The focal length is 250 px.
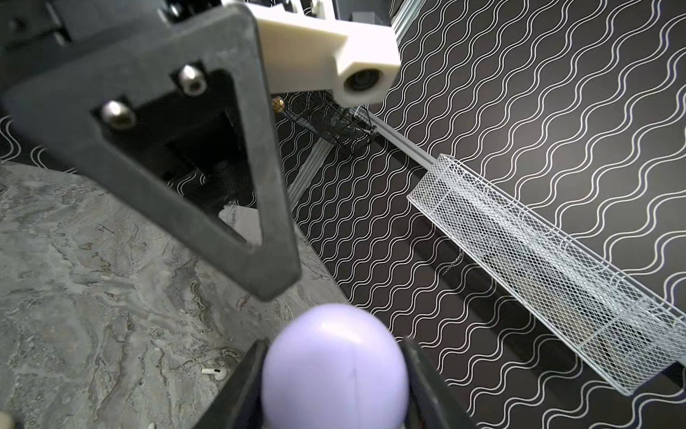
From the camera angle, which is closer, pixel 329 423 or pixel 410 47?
pixel 329 423

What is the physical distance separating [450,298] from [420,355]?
0.566 metres

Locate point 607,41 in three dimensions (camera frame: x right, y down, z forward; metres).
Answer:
(0.498, -0.305, 0.493)

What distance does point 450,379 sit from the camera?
0.565 meters

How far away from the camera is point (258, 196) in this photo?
0.254 feet

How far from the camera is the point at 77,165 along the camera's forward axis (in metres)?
0.062

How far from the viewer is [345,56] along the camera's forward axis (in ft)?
0.397

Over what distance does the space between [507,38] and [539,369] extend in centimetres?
65.1

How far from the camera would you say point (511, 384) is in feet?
1.670

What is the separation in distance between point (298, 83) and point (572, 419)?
658mm

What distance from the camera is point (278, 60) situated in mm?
125

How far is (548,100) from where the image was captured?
0.534 meters

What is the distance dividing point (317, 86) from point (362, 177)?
627 millimetres

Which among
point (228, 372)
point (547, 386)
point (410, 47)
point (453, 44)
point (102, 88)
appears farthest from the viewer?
point (410, 47)

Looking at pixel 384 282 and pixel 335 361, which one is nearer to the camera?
pixel 335 361

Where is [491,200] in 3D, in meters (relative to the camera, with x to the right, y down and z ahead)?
(0.290, -0.027, 0.508)

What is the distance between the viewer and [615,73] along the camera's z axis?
483 mm

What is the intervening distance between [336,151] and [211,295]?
22.05 inches

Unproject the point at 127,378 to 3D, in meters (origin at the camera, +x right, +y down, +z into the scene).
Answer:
(-0.246, 0.175, 0.282)

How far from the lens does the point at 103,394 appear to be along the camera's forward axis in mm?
260

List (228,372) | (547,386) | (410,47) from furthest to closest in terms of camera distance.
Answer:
(410,47), (547,386), (228,372)

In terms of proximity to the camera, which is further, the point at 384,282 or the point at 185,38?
the point at 384,282

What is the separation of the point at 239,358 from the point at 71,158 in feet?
1.302
